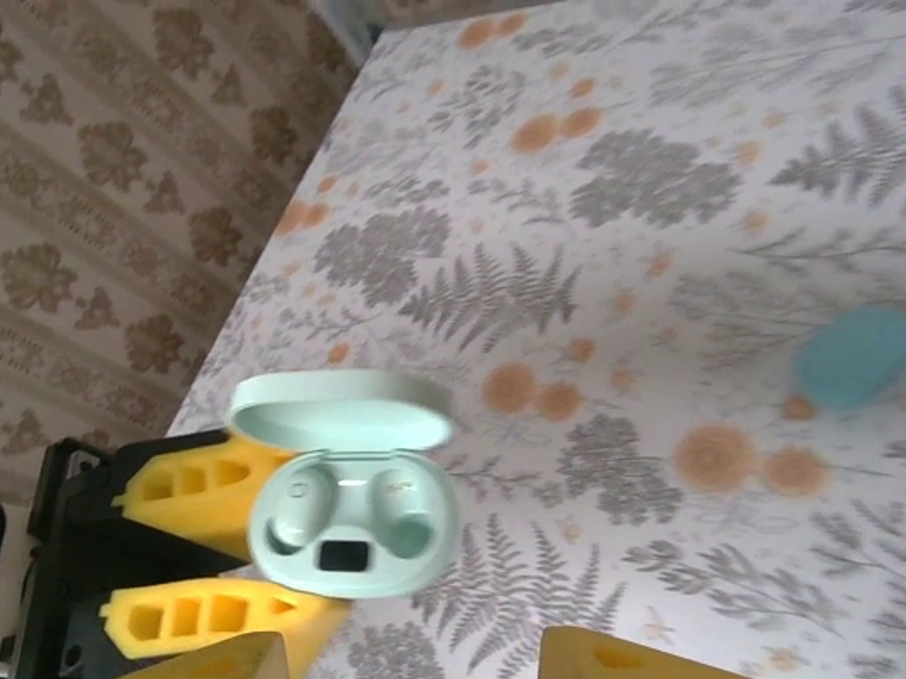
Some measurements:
Pushed sideways the long way to the frame's border, which border does the earbud near column 307, row 496 hit, right or left?
[A] right [B] left
Answer: A
Would a negative result for the width of the earbud near column 307, row 496 minus the width of the charging case near column 357, row 423 indicate a calculation mistake?
[A] yes [B] no
Answer: B
When carrying the charging case near column 357, row 423 past obstacles, does the arm need less clearance than with the earbud near column 307, row 496?
[A] no [B] yes
Answer: A
